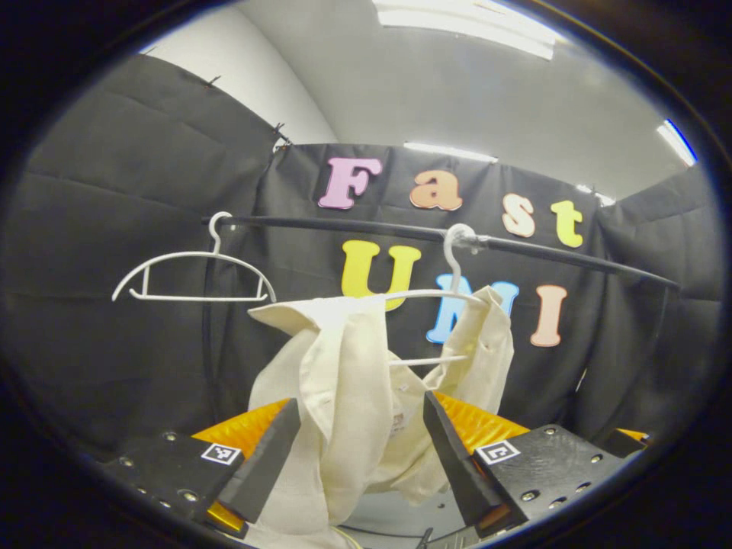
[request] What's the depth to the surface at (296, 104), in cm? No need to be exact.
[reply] Looks like 162 cm.
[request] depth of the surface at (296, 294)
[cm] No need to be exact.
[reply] That's 103 cm.
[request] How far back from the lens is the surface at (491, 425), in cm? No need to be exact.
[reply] Around 9 cm.
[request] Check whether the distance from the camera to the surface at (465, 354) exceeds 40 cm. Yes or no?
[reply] no
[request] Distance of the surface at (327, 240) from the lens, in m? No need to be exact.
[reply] It's 1.07 m away.
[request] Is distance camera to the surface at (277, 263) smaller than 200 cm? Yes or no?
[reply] yes
